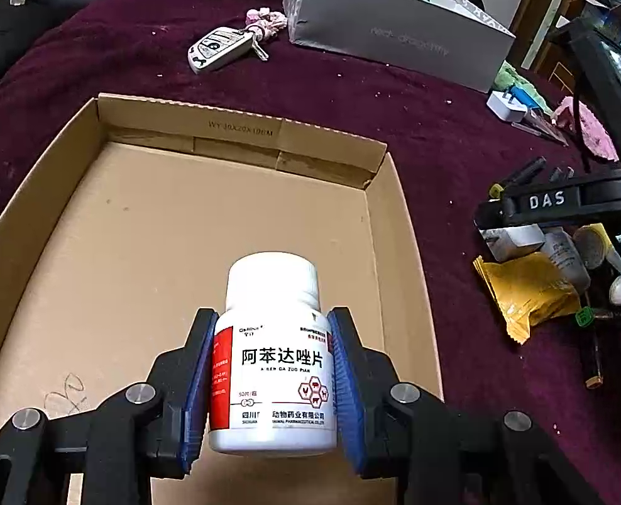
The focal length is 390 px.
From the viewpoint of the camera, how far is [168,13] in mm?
385

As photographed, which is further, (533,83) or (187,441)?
(533,83)

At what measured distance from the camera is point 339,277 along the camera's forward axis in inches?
8.50

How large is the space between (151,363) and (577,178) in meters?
0.217

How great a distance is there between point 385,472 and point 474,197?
0.936ft

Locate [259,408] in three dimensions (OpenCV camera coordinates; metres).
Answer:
(-0.011, 0.037, 0.085)

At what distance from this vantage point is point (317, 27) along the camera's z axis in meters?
0.379

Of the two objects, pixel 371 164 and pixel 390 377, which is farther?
pixel 371 164

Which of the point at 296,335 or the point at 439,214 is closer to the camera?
the point at 296,335

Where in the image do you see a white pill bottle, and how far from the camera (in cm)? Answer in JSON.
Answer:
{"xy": [274, 358], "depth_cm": 9.1}

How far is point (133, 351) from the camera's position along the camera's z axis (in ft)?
0.517

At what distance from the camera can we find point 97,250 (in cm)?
18.2

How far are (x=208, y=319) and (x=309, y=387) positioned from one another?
36mm

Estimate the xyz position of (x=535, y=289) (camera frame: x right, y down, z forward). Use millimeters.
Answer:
(154, 28, 231)

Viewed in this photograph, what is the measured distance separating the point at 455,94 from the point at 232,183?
343 millimetres

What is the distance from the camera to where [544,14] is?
3.998ft

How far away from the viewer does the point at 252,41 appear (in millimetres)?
349

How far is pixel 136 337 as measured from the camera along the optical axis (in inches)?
6.36

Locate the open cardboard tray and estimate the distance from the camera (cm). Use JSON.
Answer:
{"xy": [16, 251], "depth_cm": 14.8}
